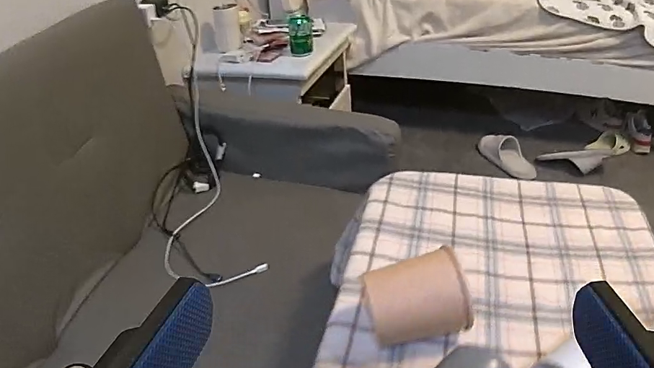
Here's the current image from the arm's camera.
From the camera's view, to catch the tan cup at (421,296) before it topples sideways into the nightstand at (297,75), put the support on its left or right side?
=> Left.
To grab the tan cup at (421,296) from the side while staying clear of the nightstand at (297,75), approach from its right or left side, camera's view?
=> Right.
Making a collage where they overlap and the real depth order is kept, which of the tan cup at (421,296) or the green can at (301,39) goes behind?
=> The green can.
